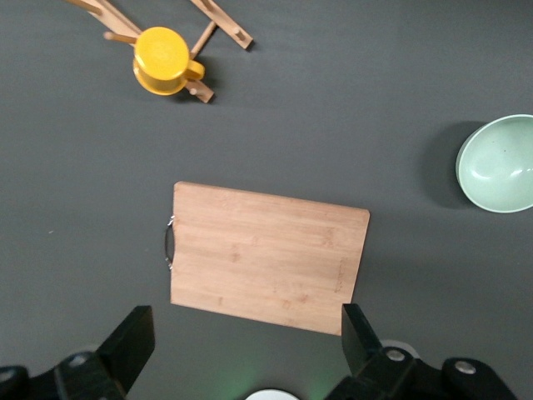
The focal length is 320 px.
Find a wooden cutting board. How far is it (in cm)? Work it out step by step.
Pixel: (261, 257)
Edge pixels: (175, 243), (356, 273)
Size in pixels = sqrt((356 - 175)^2 + (273 - 243)^2) = 183 px
Physical size ≈ 32.4 cm
Depth = focal length * physical size / size in pixels = 320 * 32.4 / 183 = 56.7 cm
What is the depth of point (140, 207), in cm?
58.6
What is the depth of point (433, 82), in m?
0.471
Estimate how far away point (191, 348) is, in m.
0.649
